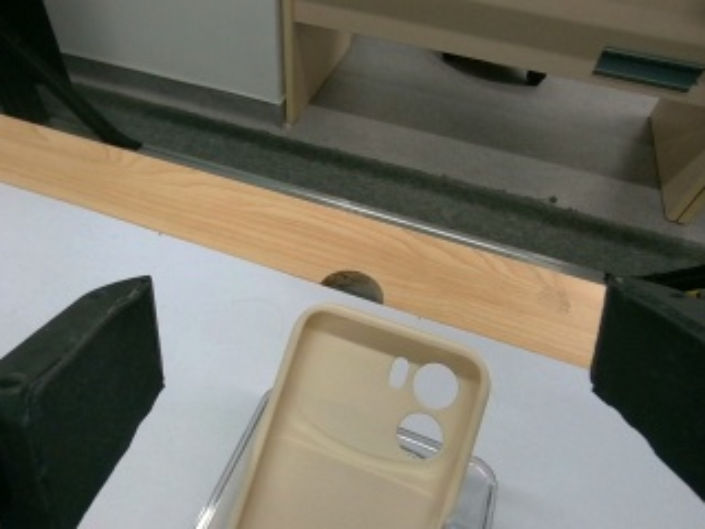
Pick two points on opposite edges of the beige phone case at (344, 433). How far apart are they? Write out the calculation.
Real size: about 8.0 cm
Edges: (268, 411), (464, 469)
Size in the image = sqrt((464 - 268)^2 + (469 - 411)^2) = 204 px
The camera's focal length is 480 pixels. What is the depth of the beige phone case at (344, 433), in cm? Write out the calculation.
Distance = focal length * real size / size in the image = 480 * 8.0 / 204 = 18.8 cm
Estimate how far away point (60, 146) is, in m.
0.46
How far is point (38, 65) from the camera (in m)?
1.31
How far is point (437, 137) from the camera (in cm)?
155.4
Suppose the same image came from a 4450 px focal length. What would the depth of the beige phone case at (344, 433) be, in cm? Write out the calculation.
Distance = focal length * real size / size in the image = 4450 * 8.0 / 204 = 174.5 cm
